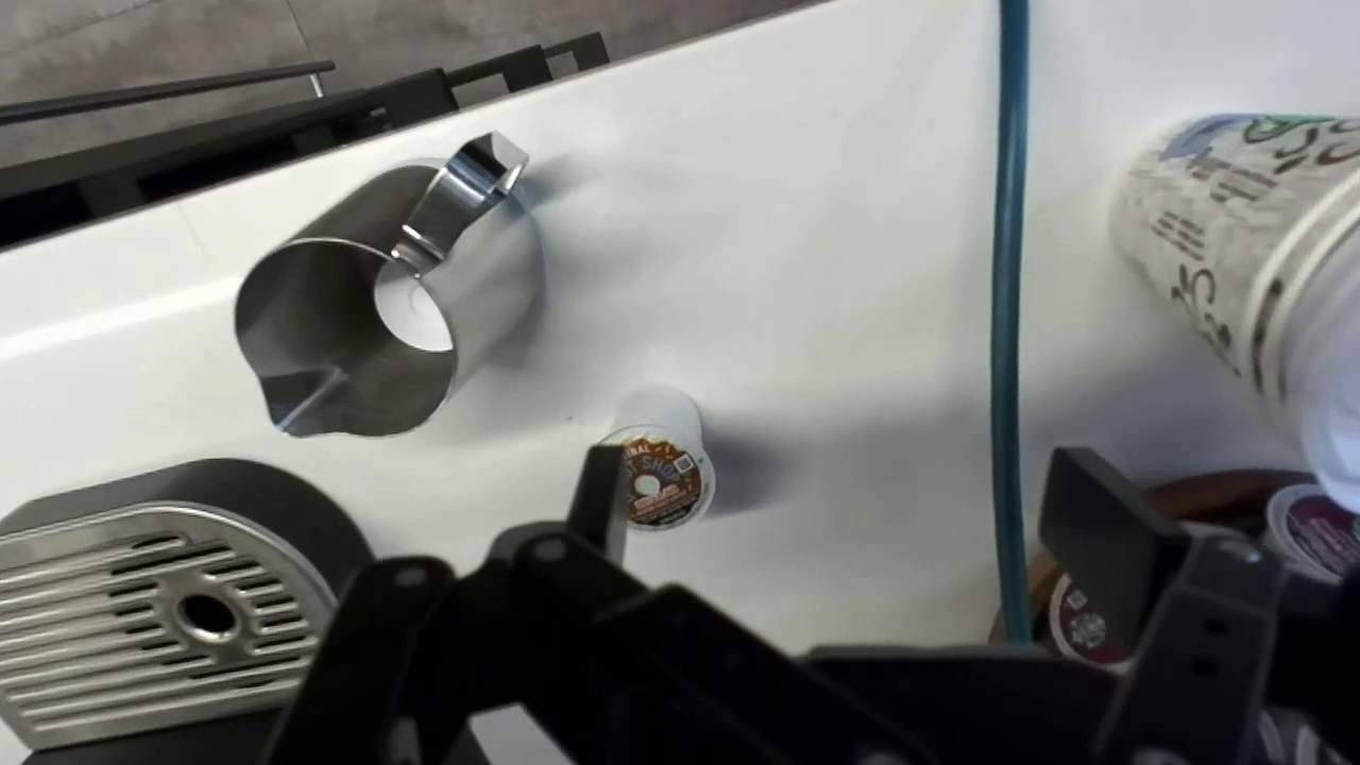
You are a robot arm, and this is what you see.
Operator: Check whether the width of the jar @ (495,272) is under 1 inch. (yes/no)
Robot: No
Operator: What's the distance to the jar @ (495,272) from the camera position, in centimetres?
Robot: Its depth is about 25.8 centimetres.
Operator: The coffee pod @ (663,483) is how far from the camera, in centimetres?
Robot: I'd estimate 29.3 centimetres.
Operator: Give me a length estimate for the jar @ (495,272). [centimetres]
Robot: Around 10.9 centimetres long.
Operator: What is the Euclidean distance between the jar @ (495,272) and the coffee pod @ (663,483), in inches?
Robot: The distance is about 3.9 inches.
